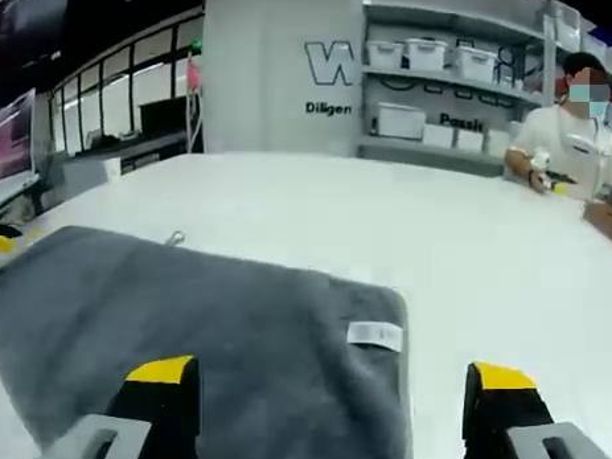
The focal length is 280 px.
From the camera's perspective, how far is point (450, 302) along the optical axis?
282 millimetres

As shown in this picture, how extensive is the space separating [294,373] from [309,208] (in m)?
0.377

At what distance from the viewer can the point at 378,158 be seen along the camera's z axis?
96.23 inches

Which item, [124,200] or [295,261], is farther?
[124,200]

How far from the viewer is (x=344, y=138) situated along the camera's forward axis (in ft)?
8.519

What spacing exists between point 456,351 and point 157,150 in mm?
2908

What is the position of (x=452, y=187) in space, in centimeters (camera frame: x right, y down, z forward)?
(41.6, -12.4, 71.5)

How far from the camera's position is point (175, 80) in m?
3.319

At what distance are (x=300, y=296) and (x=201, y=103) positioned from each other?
288.2 cm

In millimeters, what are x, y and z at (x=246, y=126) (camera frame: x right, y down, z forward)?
(-619, -1059, 2700)

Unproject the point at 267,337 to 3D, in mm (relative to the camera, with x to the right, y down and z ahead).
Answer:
(-35, 97, 238)

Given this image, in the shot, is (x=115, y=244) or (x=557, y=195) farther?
(x=557, y=195)

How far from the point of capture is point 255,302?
284 millimetres

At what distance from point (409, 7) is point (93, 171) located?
116.13 inches

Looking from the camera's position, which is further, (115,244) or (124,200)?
(124,200)

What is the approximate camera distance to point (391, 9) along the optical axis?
5.195 feet

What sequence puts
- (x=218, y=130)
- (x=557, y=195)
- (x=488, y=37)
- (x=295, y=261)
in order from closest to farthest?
(x=295, y=261) → (x=557, y=195) → (x=488, y=37) → (x=218, y=130)

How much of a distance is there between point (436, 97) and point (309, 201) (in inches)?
90.89

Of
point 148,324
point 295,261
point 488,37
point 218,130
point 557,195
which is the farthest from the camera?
point 218,130

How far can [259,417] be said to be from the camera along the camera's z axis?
0.164 m

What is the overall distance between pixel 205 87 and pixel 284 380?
3055 millimetres

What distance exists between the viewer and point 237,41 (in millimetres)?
2319

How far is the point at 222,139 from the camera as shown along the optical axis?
109.58 inches
